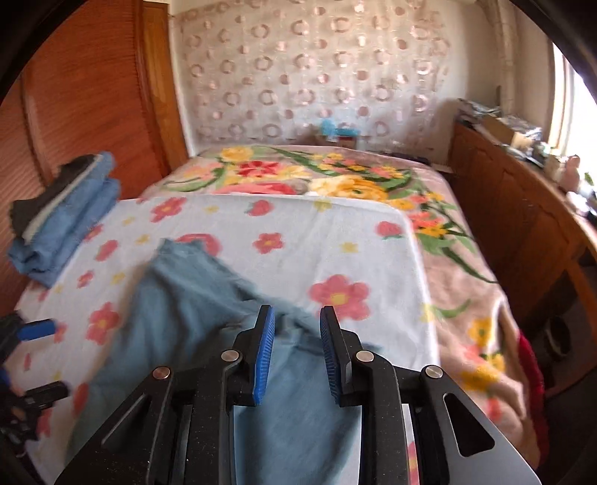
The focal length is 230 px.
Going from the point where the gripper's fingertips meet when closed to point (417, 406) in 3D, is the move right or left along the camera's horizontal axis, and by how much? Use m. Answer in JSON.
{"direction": "right", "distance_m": 0.039}

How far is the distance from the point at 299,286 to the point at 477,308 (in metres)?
0.41

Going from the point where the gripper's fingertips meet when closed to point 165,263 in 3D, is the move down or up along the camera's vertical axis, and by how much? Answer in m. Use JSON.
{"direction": "up", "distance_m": 0.027}

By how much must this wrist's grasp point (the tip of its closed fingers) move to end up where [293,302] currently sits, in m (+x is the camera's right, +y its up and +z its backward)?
(-0.007, -0.008, -0.086)

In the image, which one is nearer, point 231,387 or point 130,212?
point 231,387

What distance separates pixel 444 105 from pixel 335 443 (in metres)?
2.05

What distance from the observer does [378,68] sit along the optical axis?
1223 millimetres

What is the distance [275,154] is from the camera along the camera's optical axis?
46.25 inches

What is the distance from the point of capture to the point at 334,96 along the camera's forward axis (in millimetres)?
1475

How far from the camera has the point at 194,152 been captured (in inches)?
78.85

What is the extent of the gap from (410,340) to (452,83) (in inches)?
78.33

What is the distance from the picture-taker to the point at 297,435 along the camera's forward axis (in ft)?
0.40

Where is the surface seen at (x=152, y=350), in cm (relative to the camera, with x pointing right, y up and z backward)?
(-12.0, -7.9, -15.1)

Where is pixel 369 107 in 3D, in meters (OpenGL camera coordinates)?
(0.532, 1.127, -1.468)

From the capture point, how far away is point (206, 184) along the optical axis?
36.85 inches

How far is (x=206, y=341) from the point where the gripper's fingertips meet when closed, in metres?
0.09

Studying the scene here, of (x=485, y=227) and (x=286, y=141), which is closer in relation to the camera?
(x=485, y=227)

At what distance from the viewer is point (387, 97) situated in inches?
53.87

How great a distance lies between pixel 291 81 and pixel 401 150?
40.18 inches

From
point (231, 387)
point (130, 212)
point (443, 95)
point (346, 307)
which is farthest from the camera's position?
point (443, 95)

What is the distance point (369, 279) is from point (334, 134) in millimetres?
1645

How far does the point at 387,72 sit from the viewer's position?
1.22 meters

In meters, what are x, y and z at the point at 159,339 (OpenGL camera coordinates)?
(-0.116, -0.071, -0.159)

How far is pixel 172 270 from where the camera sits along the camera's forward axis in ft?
0.71

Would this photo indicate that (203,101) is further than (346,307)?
Yes

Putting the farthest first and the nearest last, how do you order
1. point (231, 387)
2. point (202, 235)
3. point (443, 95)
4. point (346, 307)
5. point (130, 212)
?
point (443, 95) → point (130, 212) → point (202, 235) → point (346, 307) → point (231, 387)

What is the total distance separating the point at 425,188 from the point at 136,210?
102.1 cm
